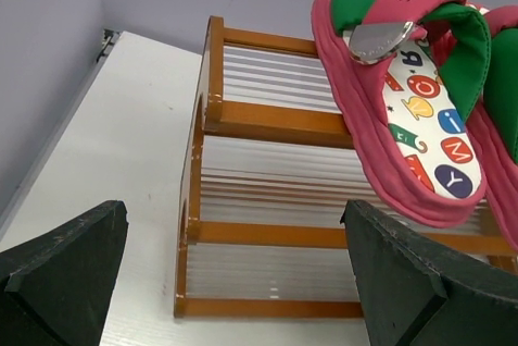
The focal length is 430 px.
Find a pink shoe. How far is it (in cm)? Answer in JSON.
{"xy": [406, 106], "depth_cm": 31.3}
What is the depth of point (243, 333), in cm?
51.9
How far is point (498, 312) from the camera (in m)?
0.059
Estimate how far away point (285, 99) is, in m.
0.349
